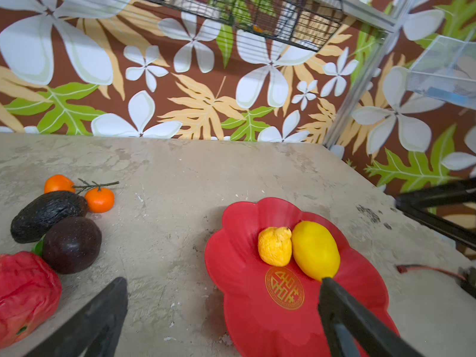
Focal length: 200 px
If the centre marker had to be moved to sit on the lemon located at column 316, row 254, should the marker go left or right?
right

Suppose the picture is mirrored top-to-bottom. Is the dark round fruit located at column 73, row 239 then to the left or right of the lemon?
left

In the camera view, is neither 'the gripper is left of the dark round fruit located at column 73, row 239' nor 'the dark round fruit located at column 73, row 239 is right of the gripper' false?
no

